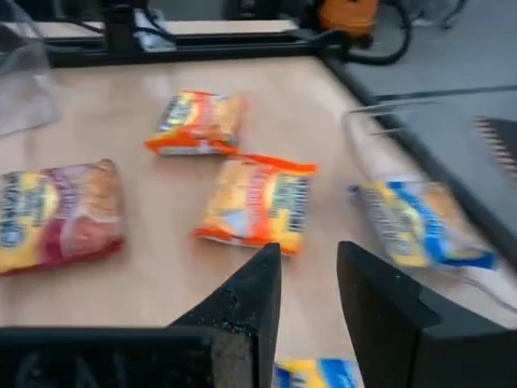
Along the gripper's pointing direction, the orange Maruchan noodle packet seen at (254, 217) lies ahead of the fingertips by 228mm.
The left/right gap between the gripper fingers and the orange Maruchan noodle packet seen at (254, 217) measures 31mm left.
